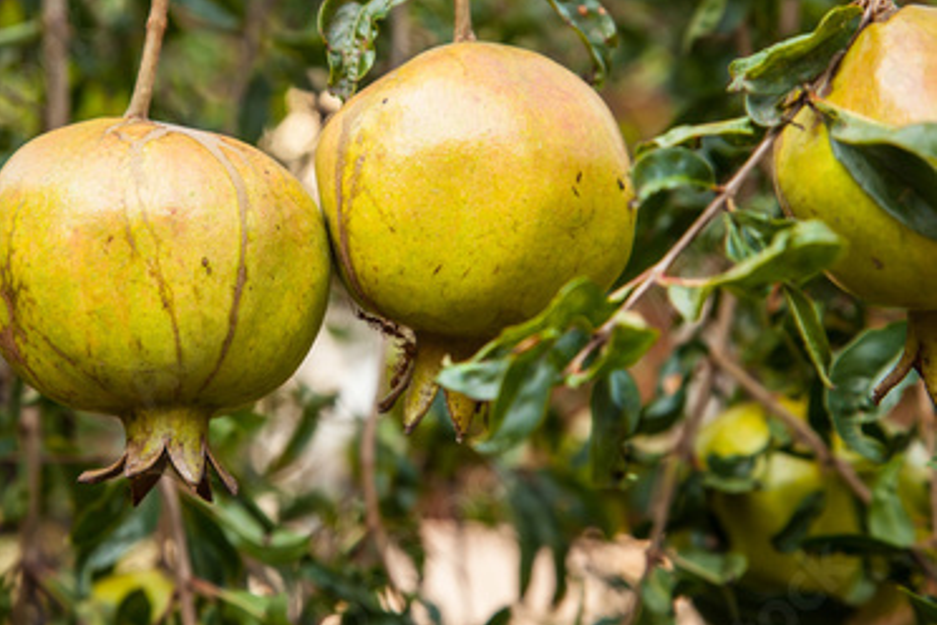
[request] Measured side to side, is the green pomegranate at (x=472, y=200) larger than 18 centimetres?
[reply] No.
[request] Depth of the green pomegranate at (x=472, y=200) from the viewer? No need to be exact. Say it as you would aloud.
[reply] Forty-four centimetres.
